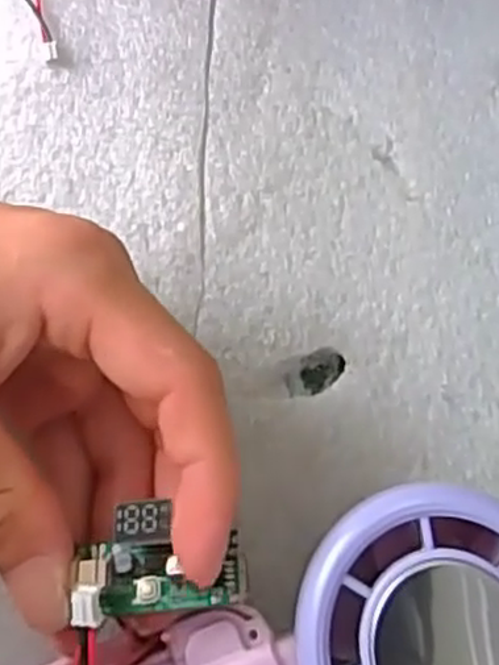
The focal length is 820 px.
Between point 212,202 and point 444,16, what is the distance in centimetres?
9.8

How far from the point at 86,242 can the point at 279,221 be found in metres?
0.075

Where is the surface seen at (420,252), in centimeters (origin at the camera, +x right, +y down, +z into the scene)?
(4.9, -2.4, 23.7)

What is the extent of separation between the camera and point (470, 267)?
0.236 meters

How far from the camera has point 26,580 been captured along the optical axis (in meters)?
0.186

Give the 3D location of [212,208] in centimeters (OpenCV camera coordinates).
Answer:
(-1.1, -3.7, 23.9)

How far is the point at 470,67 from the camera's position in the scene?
0.803ft

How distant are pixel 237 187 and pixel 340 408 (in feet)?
0.226

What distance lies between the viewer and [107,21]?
0.829 feet

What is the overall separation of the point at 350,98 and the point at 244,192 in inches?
1.80

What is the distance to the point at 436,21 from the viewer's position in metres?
0.249

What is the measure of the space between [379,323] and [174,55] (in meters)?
0.104

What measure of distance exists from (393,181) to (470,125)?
0.030m

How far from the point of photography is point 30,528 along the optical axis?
185 mm

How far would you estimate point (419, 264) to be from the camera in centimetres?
23.6

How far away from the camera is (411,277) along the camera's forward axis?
0.235 m

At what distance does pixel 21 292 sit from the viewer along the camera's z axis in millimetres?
173

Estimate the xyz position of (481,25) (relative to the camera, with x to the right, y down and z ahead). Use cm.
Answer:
(7.5, -9.8, 24.8)
